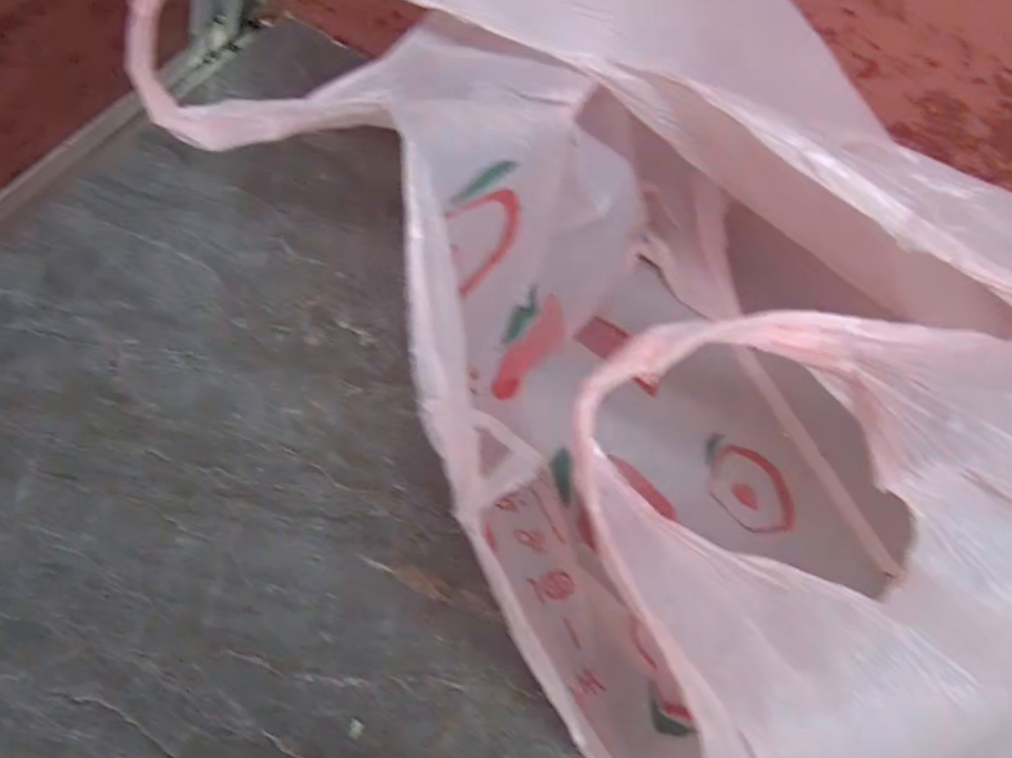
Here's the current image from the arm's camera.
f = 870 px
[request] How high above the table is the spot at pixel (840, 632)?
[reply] 126 millimeters
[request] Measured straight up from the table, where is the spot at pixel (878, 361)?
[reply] 153 millimeters
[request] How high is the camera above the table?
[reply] 298 millimeters
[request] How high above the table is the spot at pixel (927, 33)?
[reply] 135 millimeters
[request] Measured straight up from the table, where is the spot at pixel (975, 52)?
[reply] 137 millimeters
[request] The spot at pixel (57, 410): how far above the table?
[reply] 0 millimeters
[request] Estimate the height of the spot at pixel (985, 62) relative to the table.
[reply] 136 millimeters
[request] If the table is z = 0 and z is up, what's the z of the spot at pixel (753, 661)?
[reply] 122 millimeters
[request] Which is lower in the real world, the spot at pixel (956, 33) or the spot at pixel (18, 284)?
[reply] the spot at pixel (18, 284)
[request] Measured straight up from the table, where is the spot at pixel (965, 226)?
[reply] 171 millimeters
